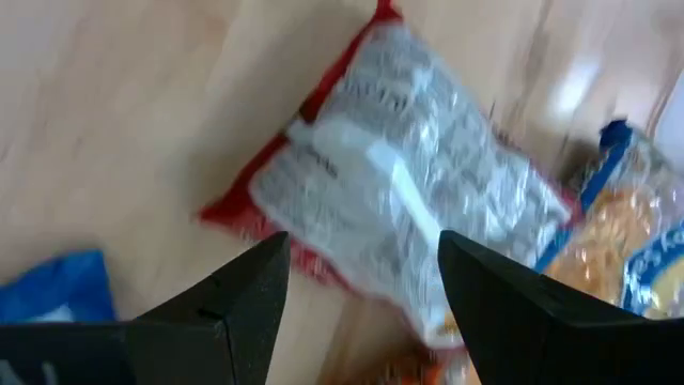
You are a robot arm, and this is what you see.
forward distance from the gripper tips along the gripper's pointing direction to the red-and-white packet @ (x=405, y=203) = 0.014 meters
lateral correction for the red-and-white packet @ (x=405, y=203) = right
